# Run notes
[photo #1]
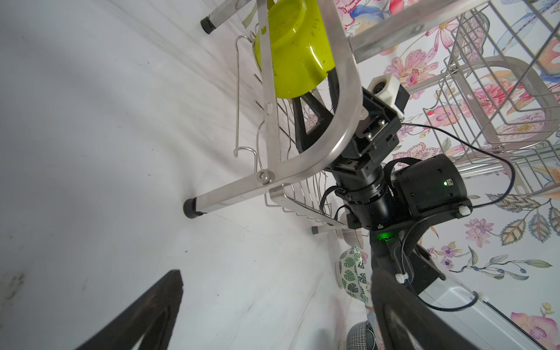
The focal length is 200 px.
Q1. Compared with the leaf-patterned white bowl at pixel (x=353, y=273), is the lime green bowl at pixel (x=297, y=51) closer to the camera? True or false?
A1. true

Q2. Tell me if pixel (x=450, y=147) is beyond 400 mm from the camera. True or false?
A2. true

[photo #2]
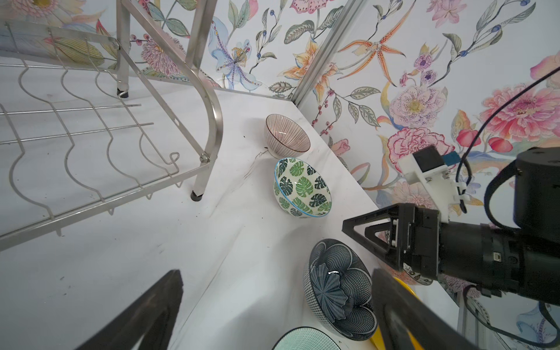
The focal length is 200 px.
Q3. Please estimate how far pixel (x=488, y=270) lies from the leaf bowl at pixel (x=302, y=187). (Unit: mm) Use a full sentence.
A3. The distance separating pixel (x=488, y=270) and the leaf bowl at pixel (x=302, y=187) is roughly 274 mm.

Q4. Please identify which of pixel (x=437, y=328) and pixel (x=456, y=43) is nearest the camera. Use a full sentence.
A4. Looking at pixel (x=437, y=328) and pixel (x=456, y=43), what sits nearer the lens is pixel (x=437, y=328).

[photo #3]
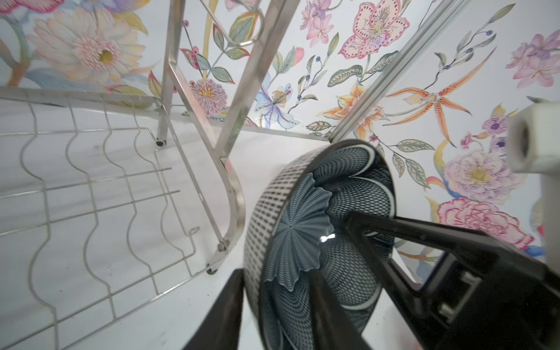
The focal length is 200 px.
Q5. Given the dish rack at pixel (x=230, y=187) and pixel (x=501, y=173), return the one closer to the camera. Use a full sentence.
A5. In the depth comparison of the dish rack at pixel (x=230, y=187) and pixel (x=501, y=173), the closer one is the dish rack at pixel (x=230, y=187).

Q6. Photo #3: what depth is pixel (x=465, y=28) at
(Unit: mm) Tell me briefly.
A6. The image puts pixel (x=465, y=28) at a depth of 458 mm.

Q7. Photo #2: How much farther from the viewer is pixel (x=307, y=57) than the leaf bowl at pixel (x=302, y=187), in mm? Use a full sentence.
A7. Relative to the camera, pixel (x=307, y=57) is deeper than the leaf bowl at pixel (x=302, y=187) by 264 mm.

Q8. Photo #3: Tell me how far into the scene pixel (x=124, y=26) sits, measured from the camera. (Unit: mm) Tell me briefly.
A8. The camera is separated from pixel (x=124, y=26) by 314 mm.

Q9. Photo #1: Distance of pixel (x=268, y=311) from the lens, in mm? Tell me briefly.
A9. The image puts pixel (x=268, y=311) at a depth of 227 mm.

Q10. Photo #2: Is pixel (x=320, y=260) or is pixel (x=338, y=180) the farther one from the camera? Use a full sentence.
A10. Comparing pixel (x=320, y=260) with pixel (x=338, y=180), the object at greater depth is pixel (x=338, y=180).

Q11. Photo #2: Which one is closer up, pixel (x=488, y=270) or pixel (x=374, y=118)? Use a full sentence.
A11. Comparing how far pixel (x=488, y=270) and pixel (x=374, y=118) are from the camera, the nearer is pixel (x=488, y=270).

